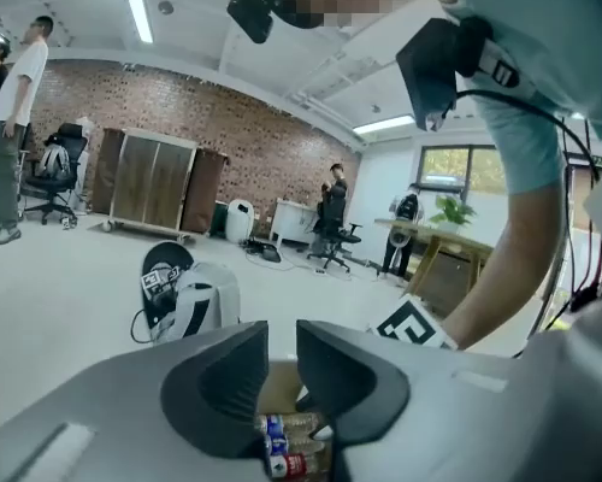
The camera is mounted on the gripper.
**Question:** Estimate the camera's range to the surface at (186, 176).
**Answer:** 5.1 feet

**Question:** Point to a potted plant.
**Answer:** (453, 209)

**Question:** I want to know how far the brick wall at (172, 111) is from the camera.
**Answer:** 7.1 feet

